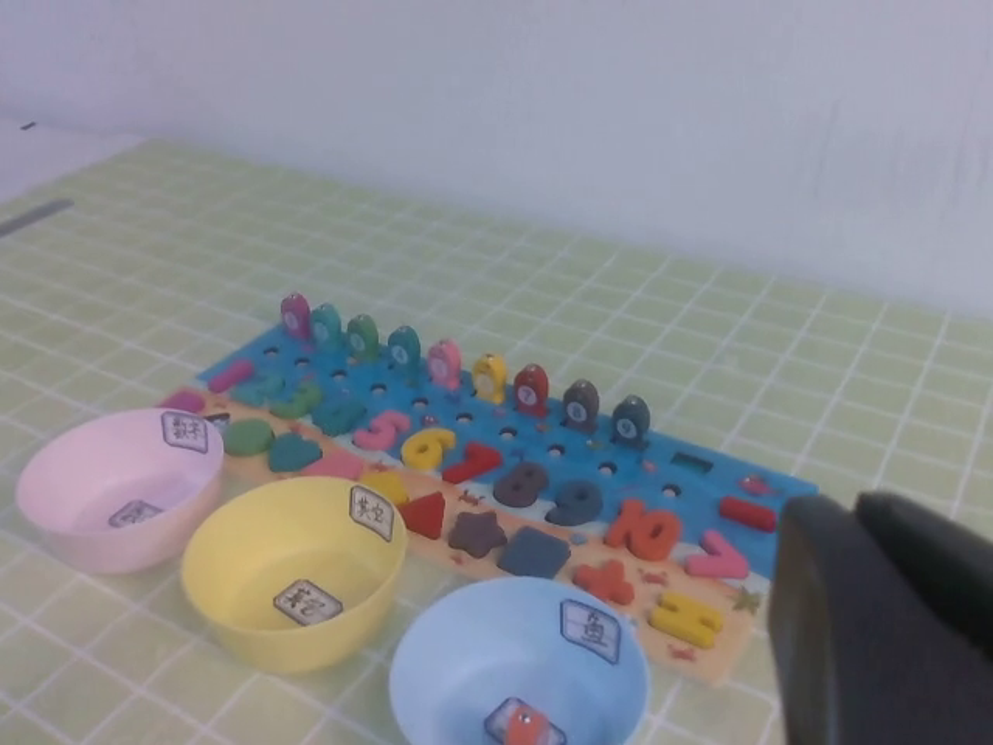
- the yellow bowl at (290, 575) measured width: 12 centimetres.
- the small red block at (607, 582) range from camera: 53 centimetres.
